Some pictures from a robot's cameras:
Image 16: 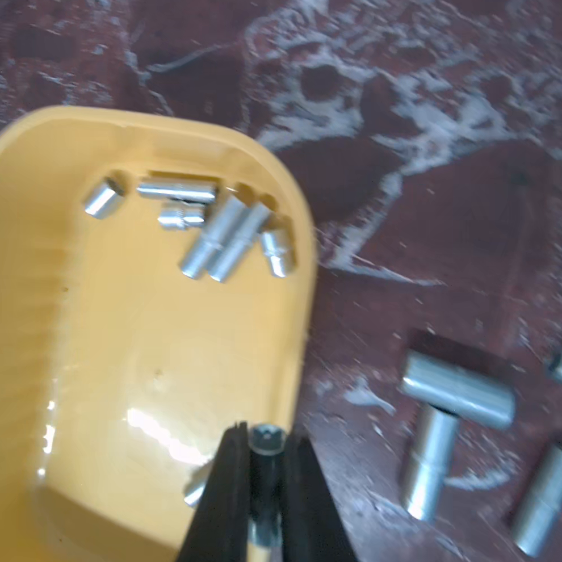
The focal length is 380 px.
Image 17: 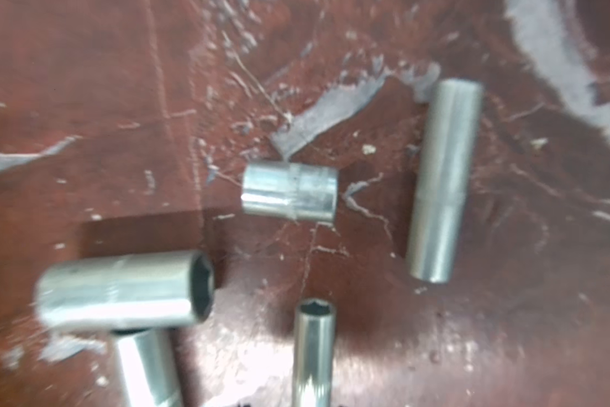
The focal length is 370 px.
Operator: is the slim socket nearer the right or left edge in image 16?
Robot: right
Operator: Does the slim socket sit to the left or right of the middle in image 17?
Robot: right
